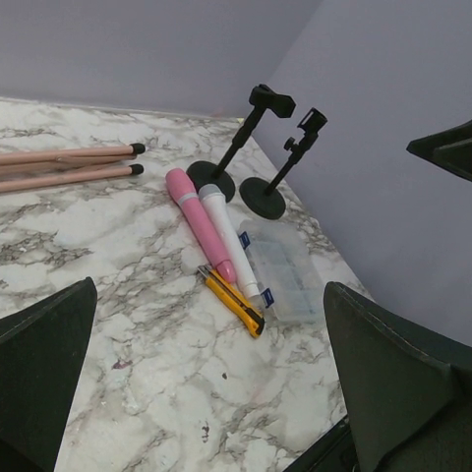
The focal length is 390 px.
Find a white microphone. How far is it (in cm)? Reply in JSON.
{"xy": [210, 197], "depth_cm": 70.6}
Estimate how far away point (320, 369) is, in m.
0.640
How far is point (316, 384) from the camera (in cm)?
61.5
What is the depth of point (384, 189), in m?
0.846
